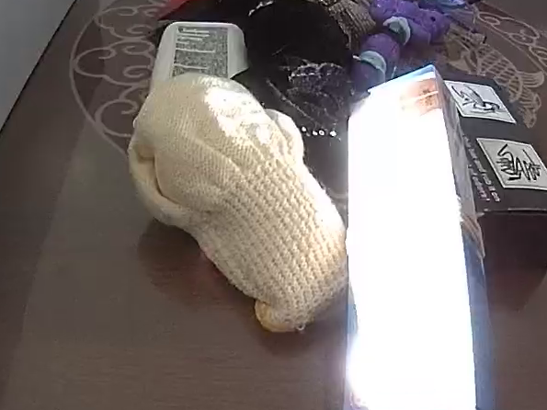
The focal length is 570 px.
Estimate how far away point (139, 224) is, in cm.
22.2
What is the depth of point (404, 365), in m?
0.15
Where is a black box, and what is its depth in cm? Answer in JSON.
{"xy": [515, 185], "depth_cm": 19.8}
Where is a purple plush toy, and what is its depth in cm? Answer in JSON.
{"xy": [404, 28], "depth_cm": 31.2}
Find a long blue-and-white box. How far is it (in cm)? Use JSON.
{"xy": [409, 263], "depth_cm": 16.6}
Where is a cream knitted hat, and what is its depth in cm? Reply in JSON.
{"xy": [239, 194], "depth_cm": 18.7}
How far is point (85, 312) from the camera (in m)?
0.20
